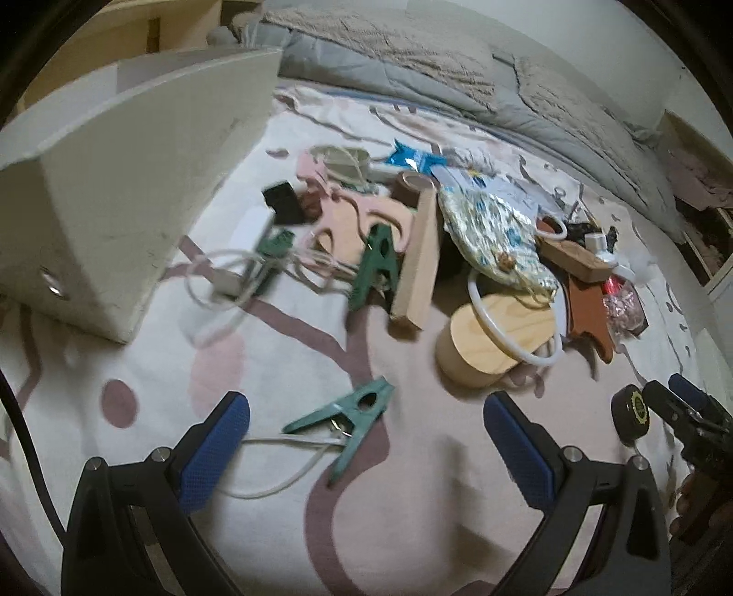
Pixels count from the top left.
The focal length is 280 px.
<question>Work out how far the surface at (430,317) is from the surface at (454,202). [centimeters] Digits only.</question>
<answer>7.3</answer>
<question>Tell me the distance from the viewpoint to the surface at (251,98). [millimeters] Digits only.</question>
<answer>182</answer>
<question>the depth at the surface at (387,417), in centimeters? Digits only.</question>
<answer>12.5</answer>
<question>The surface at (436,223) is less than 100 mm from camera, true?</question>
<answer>No</answer>
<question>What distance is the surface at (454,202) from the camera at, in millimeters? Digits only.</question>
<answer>158</answer>
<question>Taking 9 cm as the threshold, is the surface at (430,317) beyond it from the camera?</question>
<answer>Yes</answer>
